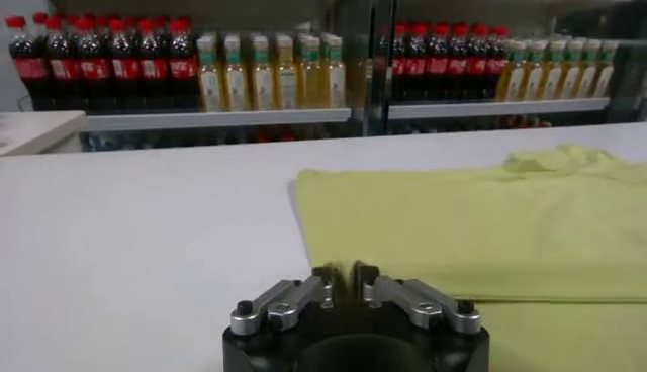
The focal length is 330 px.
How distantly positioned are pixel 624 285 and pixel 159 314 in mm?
316

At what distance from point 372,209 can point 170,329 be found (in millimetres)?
199

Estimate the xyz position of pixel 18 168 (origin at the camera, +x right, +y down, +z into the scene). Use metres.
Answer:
(-0.365, -0.027, 0.395)

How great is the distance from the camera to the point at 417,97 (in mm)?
1073

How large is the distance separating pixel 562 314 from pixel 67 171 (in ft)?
1.647

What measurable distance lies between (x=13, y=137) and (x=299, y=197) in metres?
0.501

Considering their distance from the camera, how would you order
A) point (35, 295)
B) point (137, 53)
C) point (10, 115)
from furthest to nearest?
point (137, 53), point (10, 115), point (35, 295)

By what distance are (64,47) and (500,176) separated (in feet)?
3.290

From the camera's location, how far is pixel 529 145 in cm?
51.4

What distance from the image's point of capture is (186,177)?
38.1 centimetres

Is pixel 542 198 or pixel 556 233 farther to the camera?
pixel 542 198

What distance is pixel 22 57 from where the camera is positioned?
0.799 m

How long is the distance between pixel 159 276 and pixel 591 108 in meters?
1.500

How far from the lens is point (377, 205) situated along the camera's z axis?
1.085 ft

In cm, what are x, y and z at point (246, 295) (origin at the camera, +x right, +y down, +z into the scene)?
(-5.2, 6.9, 22.2)

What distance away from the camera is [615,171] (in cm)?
42.1

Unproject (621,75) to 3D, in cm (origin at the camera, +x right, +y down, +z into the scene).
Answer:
(104.9, -40.8, 116.5)

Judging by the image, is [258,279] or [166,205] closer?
[258,279]

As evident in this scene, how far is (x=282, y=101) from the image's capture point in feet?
3.207

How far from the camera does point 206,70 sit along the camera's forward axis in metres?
0.900

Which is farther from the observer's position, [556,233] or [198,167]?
[198,167]

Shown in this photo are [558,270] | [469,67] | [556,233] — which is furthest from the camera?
[469,67]

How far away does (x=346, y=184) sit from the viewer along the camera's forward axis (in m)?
0.365
